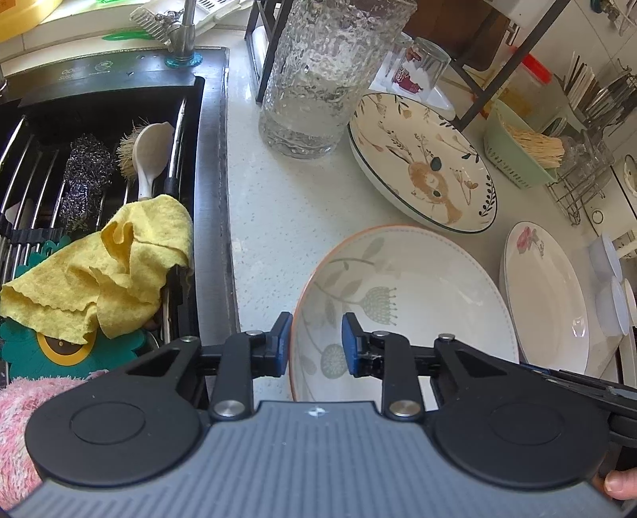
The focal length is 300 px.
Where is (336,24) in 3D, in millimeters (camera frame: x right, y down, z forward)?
(10, -136, 142)

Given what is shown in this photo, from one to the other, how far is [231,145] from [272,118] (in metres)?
0.042

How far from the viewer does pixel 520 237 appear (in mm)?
288

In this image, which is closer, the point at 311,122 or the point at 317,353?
the point at 317,353

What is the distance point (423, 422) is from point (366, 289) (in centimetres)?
14.6

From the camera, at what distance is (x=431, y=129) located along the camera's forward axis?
32.8 cm

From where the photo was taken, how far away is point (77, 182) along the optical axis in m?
0.219

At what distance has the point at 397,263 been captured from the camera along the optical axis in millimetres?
210

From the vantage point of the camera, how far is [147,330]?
20.4cm

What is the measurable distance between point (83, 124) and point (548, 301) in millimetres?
587

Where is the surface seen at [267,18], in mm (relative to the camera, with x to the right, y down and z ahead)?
(-52, -233, 231)

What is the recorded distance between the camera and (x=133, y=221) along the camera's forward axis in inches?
7.24

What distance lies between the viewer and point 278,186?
23.2cm

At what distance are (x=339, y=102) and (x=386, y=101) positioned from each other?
13.3 centimetres

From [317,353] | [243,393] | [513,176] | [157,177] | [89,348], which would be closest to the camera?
[243,393]

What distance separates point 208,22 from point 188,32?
0.204ft

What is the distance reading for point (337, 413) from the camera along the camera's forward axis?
5.9 cm

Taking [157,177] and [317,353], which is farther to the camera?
[157,177]

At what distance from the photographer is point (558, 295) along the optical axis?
293 mm

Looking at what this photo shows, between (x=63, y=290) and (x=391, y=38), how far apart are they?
332 mm

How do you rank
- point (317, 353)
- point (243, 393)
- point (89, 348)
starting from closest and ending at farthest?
point (243, 393) → point (317, 353) → point (89, 348)

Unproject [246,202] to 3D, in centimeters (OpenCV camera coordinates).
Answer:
(-5.3, -3.6, 21.5)

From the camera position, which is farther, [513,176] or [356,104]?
[513,176]
